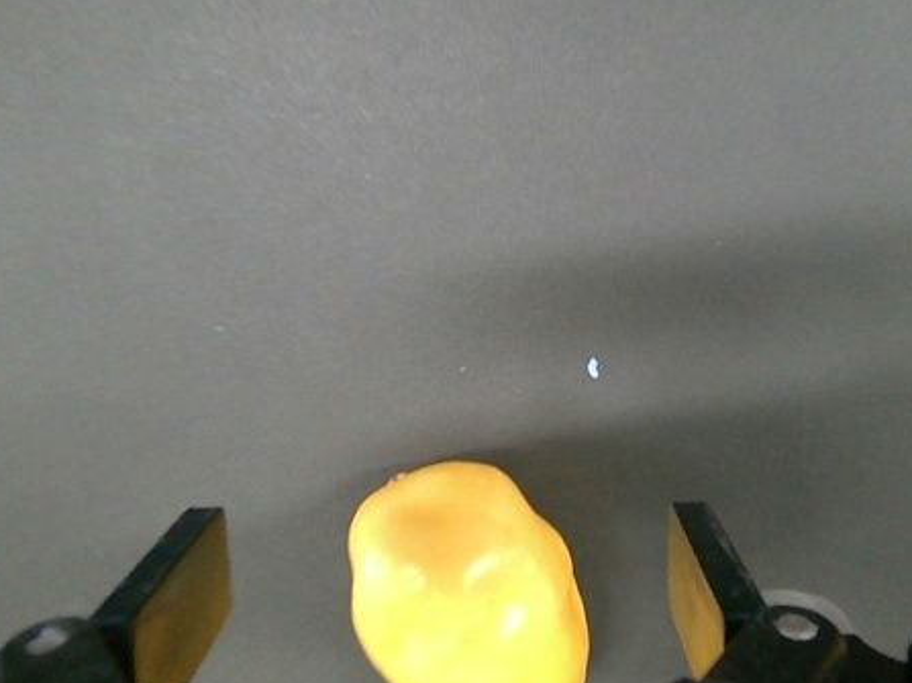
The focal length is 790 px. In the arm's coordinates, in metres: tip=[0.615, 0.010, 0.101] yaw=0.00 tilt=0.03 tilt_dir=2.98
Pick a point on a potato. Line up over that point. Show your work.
Potato: pixel (466, 600)
Going straight down, the gripper lands at: (483, 414)
Gap right in the image: about -0.003 m
Gap up in the image: about -0.039 m
Image right, in the arm's axes = (cos(yaw), sin(yaw)) = (cos(0.00), sin(0.00)) = (1.000, 0.000)
Image up, in the arm's axes = (-sin(yaw), cos(yaw)) = (0.000, 1.000)
Move = gap right * image right + gap up * image up = -0.003 * (1.000, 0.000) + (-0.039) * (0.000, 1.000) = (-0.003, -0.039) m
Goal = tip + move = (0.615, 0.010) + (-0.003, -0.039) = (0.612, -0.029) m
Length of the move = sqrt((-0.003)^2 + (-0.039)^2) = 0.039 m
Lined up to begin with (within 0.02 m)? 0.039 >= 0.02, so no
